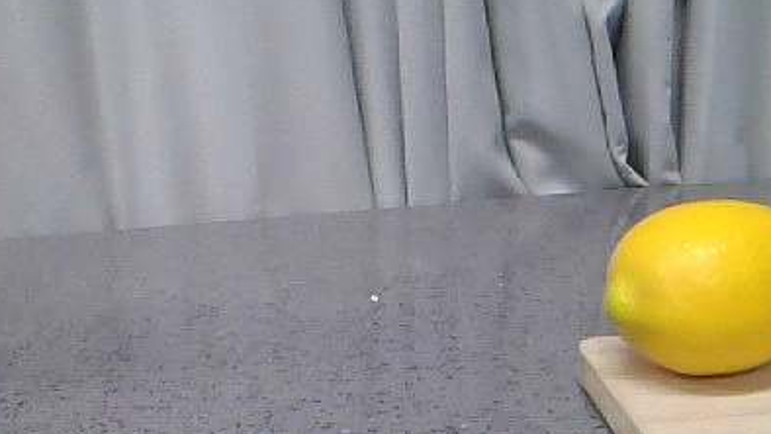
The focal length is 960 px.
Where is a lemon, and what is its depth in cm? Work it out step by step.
Location: (719, 282)
Endpoints: (717, 200), (717, 374)
Apparent size = 374 − 200 = 174 px
Actual size ≈ 6.6 cm
Distance from the camera = focal length × actual size / apparent size = 960 × 6.6 / 174 = 36.4 cm
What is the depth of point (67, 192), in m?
0.728
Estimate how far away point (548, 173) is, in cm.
74.4
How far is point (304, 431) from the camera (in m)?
0.394
